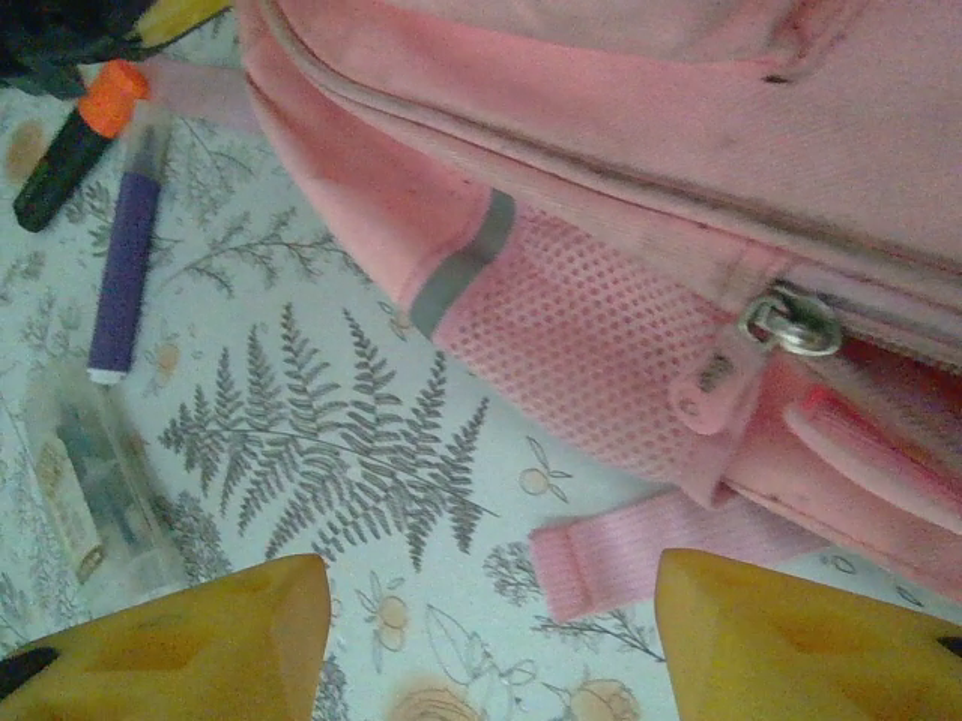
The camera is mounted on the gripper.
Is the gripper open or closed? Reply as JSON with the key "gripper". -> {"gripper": "open"}
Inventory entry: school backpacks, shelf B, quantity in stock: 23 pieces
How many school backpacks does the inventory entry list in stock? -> 23 pieces
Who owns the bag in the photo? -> Can't tell from the photo.
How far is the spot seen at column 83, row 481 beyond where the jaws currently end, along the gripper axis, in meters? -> 0.13
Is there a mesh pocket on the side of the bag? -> Yes, the bag has a mesh pocket on its side.
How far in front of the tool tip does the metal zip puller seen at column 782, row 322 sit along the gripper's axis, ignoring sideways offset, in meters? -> 0.03
